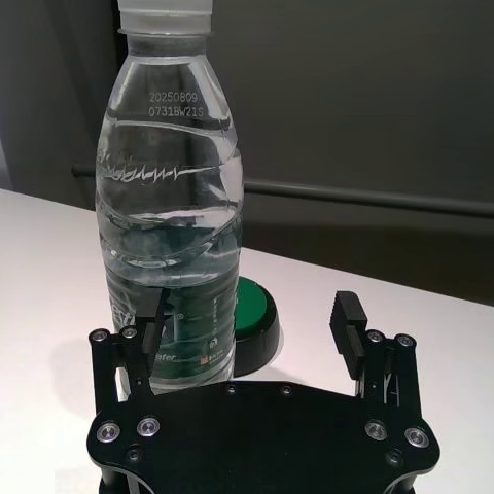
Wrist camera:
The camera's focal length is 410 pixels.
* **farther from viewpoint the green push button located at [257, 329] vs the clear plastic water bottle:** The green push button
